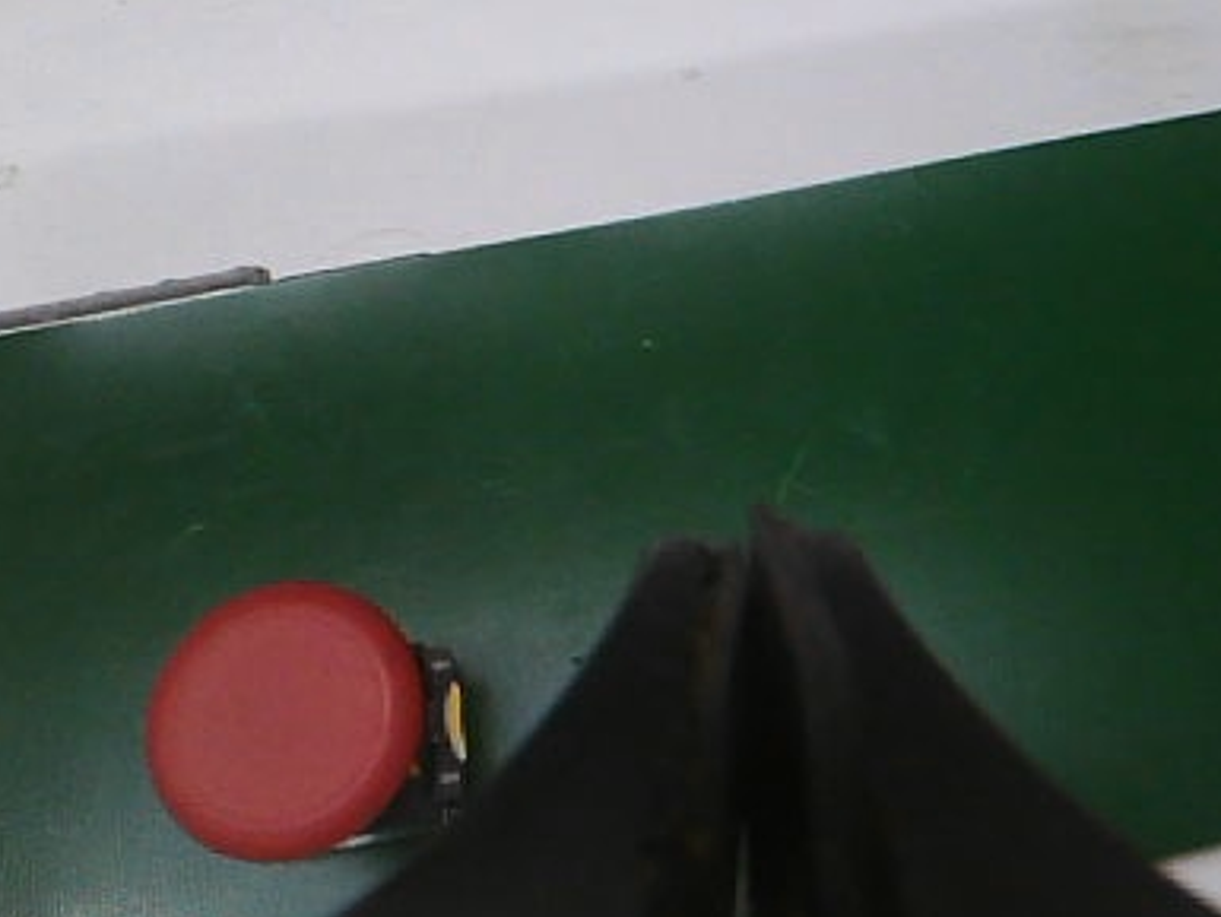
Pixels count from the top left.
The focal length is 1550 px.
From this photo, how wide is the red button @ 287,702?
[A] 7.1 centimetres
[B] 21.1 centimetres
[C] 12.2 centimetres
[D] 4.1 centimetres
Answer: D
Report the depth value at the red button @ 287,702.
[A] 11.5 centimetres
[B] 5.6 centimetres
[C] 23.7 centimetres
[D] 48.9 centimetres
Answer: C
